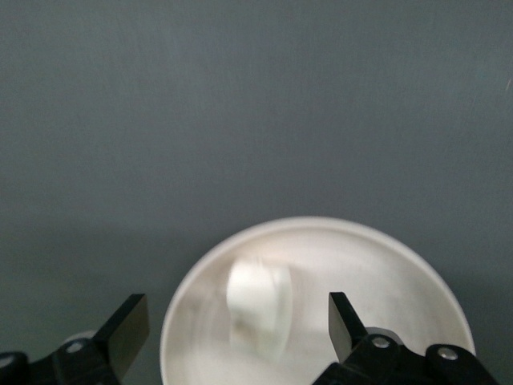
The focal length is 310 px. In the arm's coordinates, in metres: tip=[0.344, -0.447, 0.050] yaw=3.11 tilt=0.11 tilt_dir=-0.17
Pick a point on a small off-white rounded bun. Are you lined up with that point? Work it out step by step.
Small off-white rounded bun: at (258, 302)
Where the gripper would land: (250, 284)
Gap right in the image ≈ 0.005 m
Gap up in the image ≈ -0.013 m
Image right, in the arm's axes = (cos(yaw), sin(yaw)) = (cos(3.11), sin(3.11)) = (-1.000, 0.032)
Image up, in the arm's axes = (-sin(yaw), cos(yaw)) = (-0.032, -1.000)
Move = gap right · image right + gap up · image up = 0.005 · (-1.000, 0.032) + (-0.013) · (-0.032, -1.000) = (-0.005, 0.013) m
Target = tip + move = (0.344, -0.447) + (-0.005, 0.013) = (0.339, -0.434) m
Length of the move = √((-0.005)² + 0.013²) = 0.014 m
Lined up (within 0.02 m)? 0.014 < 0.02, so yes
